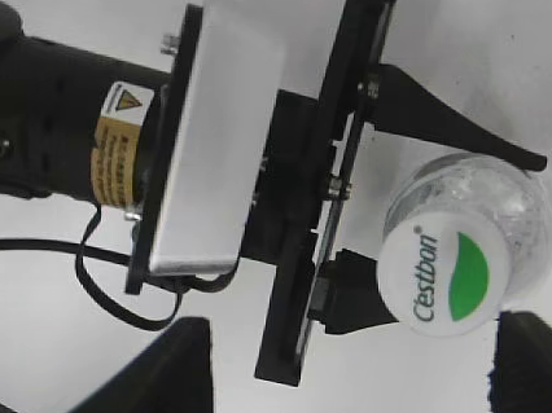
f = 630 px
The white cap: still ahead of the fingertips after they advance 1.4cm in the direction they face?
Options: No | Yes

Yes

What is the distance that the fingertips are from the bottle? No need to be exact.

4cm

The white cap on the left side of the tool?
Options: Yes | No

No

